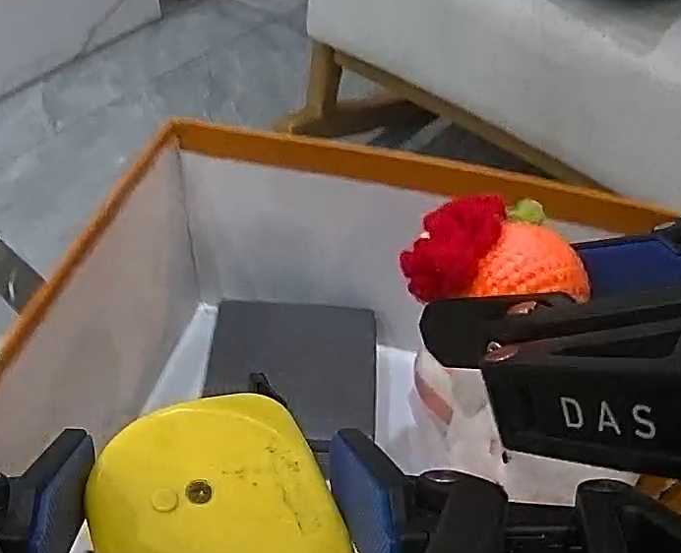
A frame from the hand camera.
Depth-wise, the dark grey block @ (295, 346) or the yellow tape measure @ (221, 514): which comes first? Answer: Should be the yellow tape measure.
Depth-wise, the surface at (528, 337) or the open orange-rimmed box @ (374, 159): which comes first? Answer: Should be the surface at (528, 337).
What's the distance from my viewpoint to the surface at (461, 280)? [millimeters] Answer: 186 mm, roughly.
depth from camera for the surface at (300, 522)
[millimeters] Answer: 126 mm or so.
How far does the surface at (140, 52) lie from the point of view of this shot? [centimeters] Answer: Around 137 cm.
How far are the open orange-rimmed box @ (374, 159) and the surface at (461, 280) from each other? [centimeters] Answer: Best guess: 11 cm.
